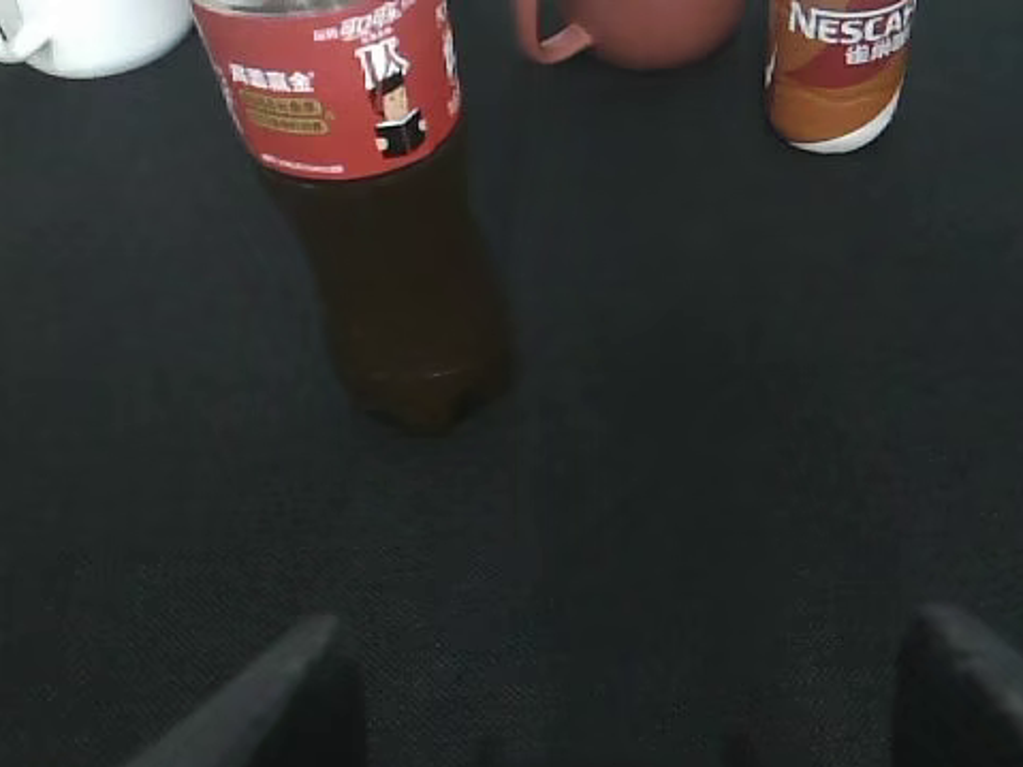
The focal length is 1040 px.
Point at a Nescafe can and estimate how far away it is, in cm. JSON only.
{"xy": [838, 69], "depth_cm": 31.3}
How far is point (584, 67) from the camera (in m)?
0.375
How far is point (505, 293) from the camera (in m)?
0.310
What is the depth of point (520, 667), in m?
0.238
